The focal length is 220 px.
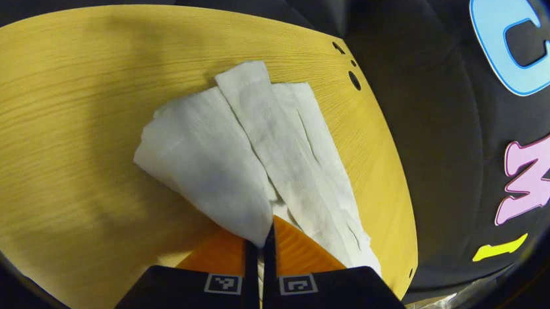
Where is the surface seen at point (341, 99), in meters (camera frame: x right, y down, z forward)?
(0.120, -0.107, 0.346)

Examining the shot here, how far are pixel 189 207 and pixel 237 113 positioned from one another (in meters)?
0.083

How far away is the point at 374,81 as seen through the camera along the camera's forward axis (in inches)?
21.64

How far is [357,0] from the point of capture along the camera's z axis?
16.17 inches

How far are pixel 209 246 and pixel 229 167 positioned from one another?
0.056 meters

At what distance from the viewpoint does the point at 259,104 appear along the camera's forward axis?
169 mm

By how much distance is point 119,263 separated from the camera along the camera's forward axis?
0.234 ft

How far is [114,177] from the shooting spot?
83mm

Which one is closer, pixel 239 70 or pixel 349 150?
pixel 239 70

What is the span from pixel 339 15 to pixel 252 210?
65.9 cm

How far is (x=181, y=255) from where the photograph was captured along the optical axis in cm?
9.9

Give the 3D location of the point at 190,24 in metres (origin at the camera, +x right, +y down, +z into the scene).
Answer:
(-0.071, -0.123, 0.136)

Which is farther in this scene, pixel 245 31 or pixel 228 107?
pixel 245 31

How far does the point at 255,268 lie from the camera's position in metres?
0.076

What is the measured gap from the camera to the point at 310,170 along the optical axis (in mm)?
197

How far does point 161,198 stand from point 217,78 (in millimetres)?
103

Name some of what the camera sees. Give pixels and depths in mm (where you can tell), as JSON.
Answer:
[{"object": "table", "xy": [57, 110]}, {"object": "trousers", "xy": [248, 149], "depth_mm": 148}]

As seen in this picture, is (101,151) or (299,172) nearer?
(101,151)
